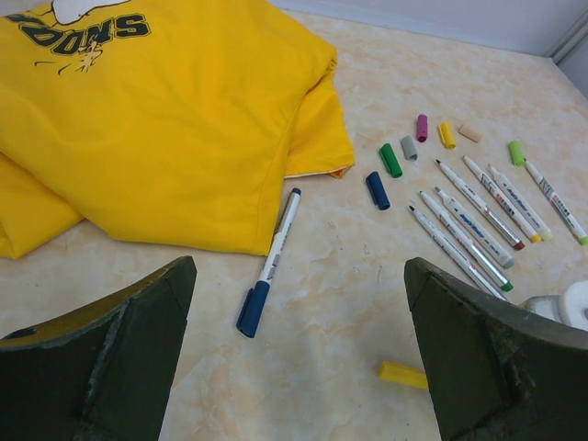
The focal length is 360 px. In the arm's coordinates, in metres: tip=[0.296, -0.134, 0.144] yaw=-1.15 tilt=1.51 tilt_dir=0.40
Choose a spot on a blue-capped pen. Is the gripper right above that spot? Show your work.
Blue-capped pen: at (250, 316)
Where the gripper would land: (250, 355)
Gap right in the picture ≈ -0.004 m
Gap up in the picture ≈ 0.024 m
Picture right, in the arm's axes = (cos(yaw), sin(yaw)) = (cos(-1.15), sin(-1.15)) = (0.408, -0.913)
Picture up, in the arm's axes = (-sin(yaw), cos(yaw)) = (0.913, 0.408)
Move = gap right × picture right + gap up × picture up = -0.004 × (0.408, -0.913) + 0.024 × (0.913, 0.408) = (0.020, 0.013) m
New position = tip + move = (0.296, -0.134) + (0.020, 0.013) = (0.316, -0.121) m
Length of the move = √(0.020² + 0.013²) = 0.024 m
Lined up (within 0.02 m)? 0.024 ≥ 0.02, so no
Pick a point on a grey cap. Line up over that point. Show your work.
Grey cap: at (407, 142)
Where the gripper would land: (250, 355)
Gap right in the picture ≈ 0.161 m
Gap up in the picture ≈ 0.251 m
Picture right, in the arm's axes = (cos(yaw), sin(yaw)) = (cos(-1.15), sin(-1.15)) = (0.408, -0.913)
Picture up, in the arm's axes = (-sin(yaw), cos(yaw)) = (0.913, 0.408)
Move = gap right × picture right + gap up × picture up = 0.161 × (0.408, -0.913) + 0.251 × (0.913, 0.408) = (0.295, -0.045) m
New position = tip + move = (0.296, -0.134) + (0.295, -0.045) = (0.591, -0.179) m
Length of the move = √(0.295² + (-0.045)²) = 0.298 m
Lined up before moving (within 0.02 m)? 0.298 ≥ 0.02, so no
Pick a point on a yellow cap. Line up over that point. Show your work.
Yellow cap: at (446, 133)
Where the gripper would land: (250, 355)
Gap right in the picture ≈ 0.222 m
Gap up in the picture ≈ 0.288 m
Picture right, in the arm's axes = (cos(yaw), sin(yaw)) = (cos(-1.15), sin(-1.15)) = (0.408, -0.913)
Picture up, in the arm's axes = (-sin(yaw), cos(yaw)) = (0.913, 0.408)
Move = gap right × picture right + gap up × picture up = 0.222 × (0.408, -0.913) + 0.288 × (0.913, 0.408) = (0.354, -0.085) m
New position = tip + move = (0.296, -0.134) + (0.354, -0.085) = (0.650, -0.219) m
Length of the move = √(0.354² + (-0.085)²) = 0.364 m
Lined up before moving (within 0.02 m)? 0.364 ≥ 0.02, so no
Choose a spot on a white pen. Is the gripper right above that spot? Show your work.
White pen: at (548, 190)
Where the gripper would land: (250, 355)
Gap right in the picture ≈ 0.365 m
Gap up in the picture ≈ 0.235 m
Picture right, in the arm's axes = (cos(yaw), sin(yaw)) = (cos(-1.15), sin(-1.15)) = (0.408, -0.913)
Picture up, in the arm's axes = (-sin(yaw), cos(yaw)) = (0.913, 0.408)
Move = gap right × picture right + gap up × picture up = 0.365 × (0.408, -0.913) + 0.235 × (0.913, 0.408) = (0.363, -0.237) m
New position = tip + move = (0.296, -0.134) + (0.363, -0.237) = (0.659, -0.371) m
Length of the move = √(0.363² + (-0.237)²) = 0.434 m
Lined up (within 0.02 m)? 0.434 ≥ 0.02, so no
